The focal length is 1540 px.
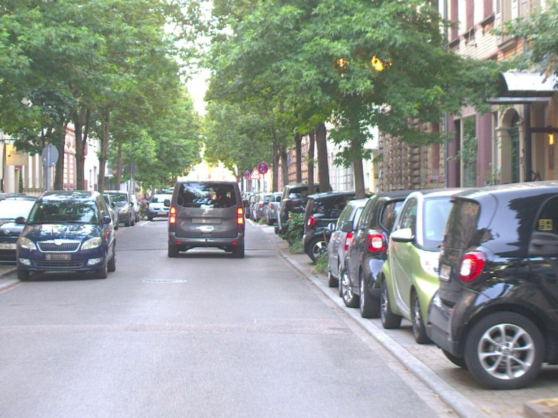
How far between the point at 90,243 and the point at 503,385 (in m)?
16.7

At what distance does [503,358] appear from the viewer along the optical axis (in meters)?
11.5

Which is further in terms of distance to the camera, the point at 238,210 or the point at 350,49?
the point at 238,210

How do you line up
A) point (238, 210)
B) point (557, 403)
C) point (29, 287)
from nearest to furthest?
point (557, 403)
point (29, 287)
point (238, 210)

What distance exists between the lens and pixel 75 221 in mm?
28040

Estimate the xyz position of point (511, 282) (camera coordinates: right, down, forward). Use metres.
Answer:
(1.73, 0.54, 11.49)

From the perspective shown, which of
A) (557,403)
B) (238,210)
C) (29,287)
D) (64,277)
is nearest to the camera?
(557,403)

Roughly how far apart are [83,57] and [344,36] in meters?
4.77

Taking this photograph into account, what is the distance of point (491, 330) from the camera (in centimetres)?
1155

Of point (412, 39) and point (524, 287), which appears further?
point (412, 39)

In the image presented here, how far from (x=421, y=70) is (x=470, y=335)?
16.9 m

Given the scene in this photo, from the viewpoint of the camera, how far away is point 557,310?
11.4 metres

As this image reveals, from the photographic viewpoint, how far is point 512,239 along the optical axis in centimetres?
1164

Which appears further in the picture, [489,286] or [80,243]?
[80,243]

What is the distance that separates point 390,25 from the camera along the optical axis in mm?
27001

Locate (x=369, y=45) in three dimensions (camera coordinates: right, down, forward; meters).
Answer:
(1.59, -2.85, 26.94)

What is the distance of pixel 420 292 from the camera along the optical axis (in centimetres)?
1589

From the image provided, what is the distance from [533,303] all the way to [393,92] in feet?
58.4

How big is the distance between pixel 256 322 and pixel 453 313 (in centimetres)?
634

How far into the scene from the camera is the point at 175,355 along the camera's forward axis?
1434cm

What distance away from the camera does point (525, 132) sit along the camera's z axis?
34422 mm

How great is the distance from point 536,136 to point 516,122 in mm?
2542

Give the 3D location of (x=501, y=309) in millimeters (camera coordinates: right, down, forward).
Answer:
(1646, 738, 11403)
